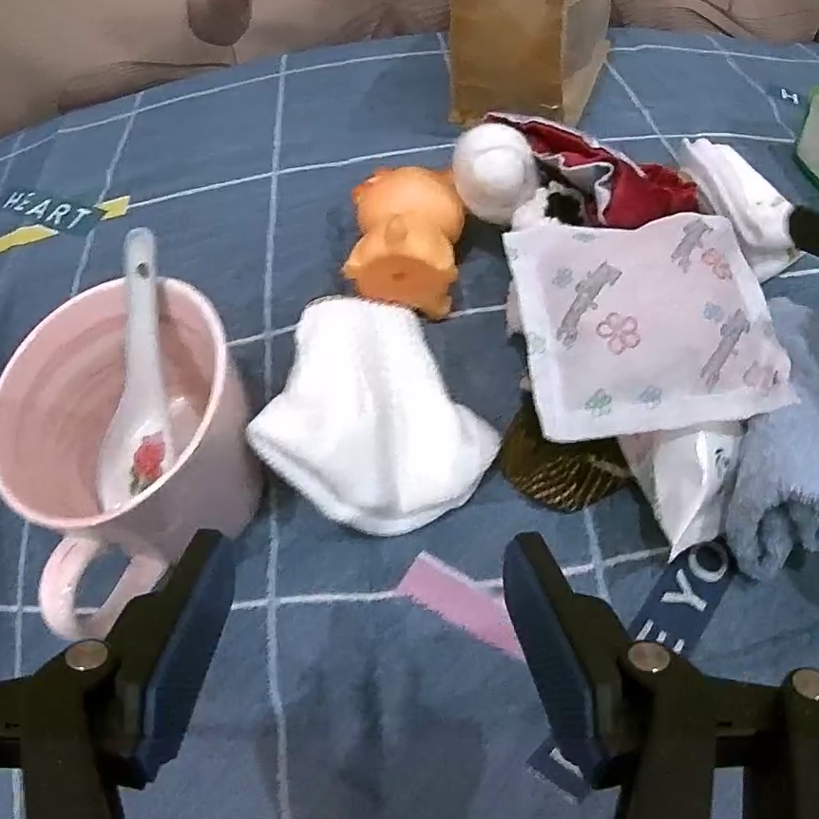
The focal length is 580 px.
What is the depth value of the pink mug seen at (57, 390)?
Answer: Roughly 209 mm.
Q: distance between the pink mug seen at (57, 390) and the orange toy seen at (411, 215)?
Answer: Roughly 169 mm.
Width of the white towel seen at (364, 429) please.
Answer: Roughly 84 mm.
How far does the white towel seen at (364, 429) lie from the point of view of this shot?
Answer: Roughly 195 mm.
